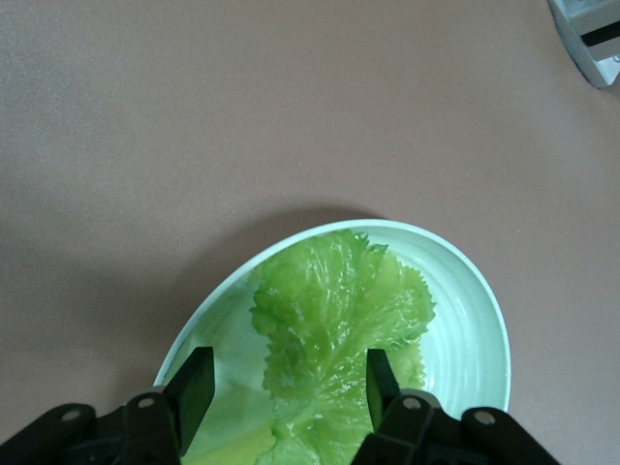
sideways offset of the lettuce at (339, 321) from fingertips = 0.023 m right
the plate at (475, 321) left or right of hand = Right
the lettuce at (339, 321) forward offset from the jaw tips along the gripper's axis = 0.018 m
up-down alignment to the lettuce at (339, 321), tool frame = 0.020 m up
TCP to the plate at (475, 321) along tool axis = 0.052 m
